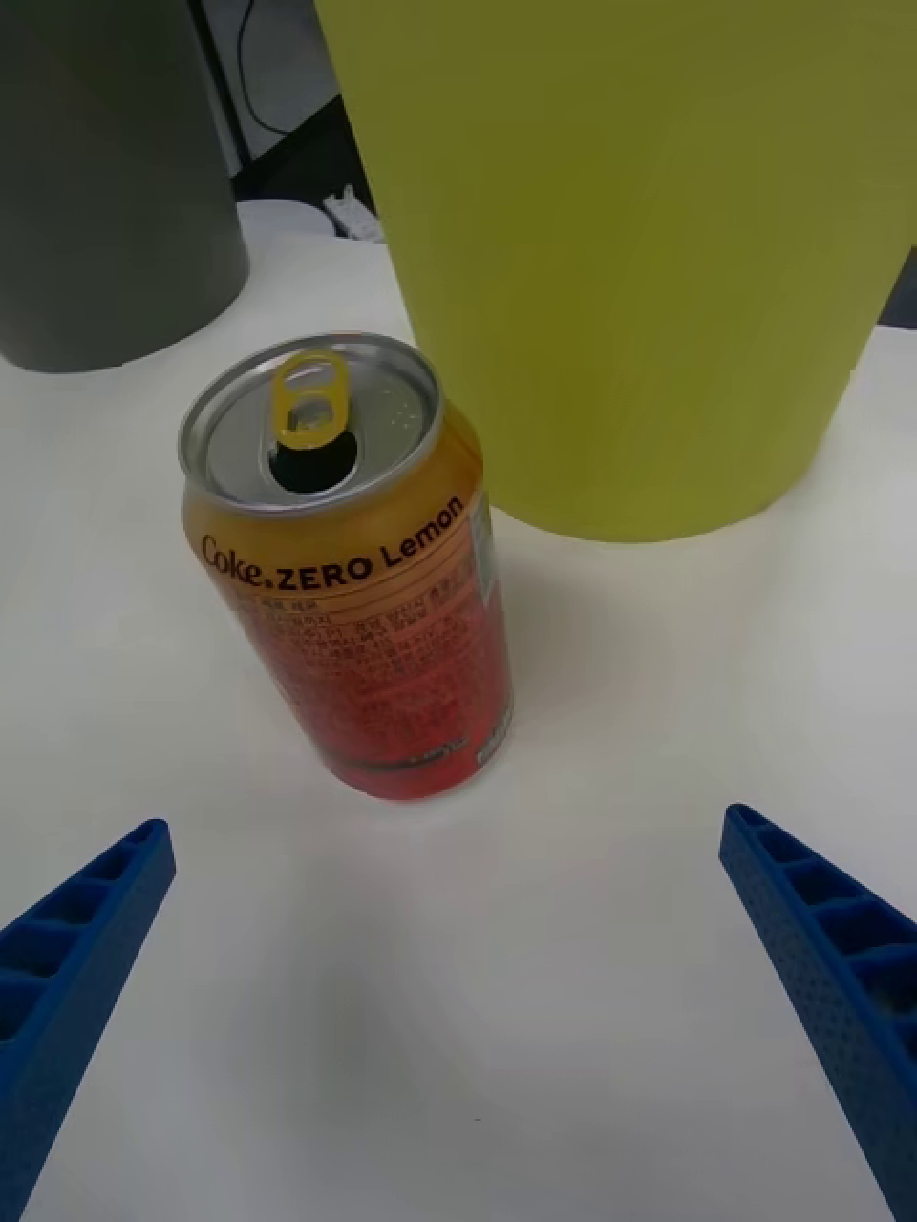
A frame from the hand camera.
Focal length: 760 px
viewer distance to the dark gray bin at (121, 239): 36.2 cm.
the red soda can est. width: 5.9 cm.
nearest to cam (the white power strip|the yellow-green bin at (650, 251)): The yellow-green bin.
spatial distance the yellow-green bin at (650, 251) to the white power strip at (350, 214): 220.7 cm.
